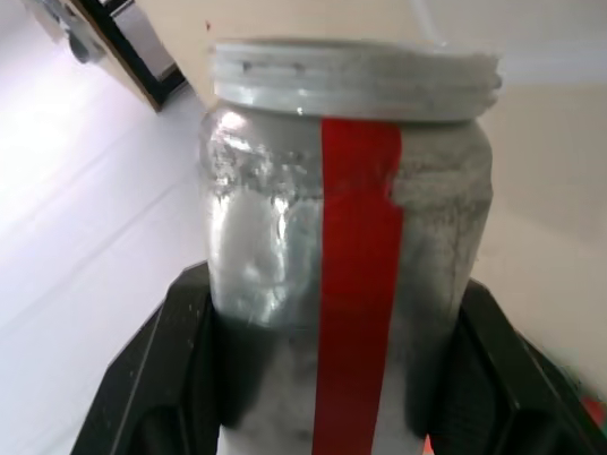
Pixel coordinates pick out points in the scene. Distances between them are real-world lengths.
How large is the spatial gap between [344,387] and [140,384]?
0.029m

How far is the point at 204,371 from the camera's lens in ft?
0.220

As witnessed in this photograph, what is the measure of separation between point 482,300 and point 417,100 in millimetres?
37

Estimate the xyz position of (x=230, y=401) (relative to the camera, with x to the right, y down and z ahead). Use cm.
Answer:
(-1.2, 3.0, 7.5)

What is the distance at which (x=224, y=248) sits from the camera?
0.066 m

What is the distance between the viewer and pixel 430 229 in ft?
0.200

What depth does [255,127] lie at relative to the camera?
0.061 meters

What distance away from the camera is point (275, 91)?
2.38 inches

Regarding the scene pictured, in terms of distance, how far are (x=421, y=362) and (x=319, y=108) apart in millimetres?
41

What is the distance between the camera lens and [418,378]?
7.0 centimetres

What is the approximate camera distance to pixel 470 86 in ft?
0.208

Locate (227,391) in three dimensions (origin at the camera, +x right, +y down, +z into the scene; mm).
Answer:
(-13, 28, 75)

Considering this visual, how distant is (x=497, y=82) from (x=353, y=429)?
0.190ft

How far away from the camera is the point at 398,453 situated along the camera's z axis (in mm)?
77

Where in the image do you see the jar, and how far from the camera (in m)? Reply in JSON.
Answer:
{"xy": [345, 251], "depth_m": 0.060}
